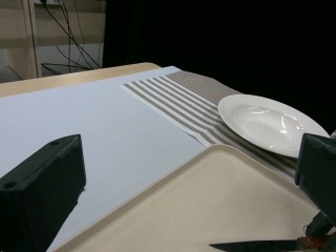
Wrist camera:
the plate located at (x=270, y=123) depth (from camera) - 458 mm.
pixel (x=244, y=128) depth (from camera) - 431 mm.
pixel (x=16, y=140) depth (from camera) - 313 mm.
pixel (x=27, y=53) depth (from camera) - 1677 mm.
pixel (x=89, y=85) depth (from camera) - 485 mm.
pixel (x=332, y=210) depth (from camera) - 77 mm.
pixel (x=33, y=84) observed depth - 463 mm.
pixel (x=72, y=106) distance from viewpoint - 407 mm.
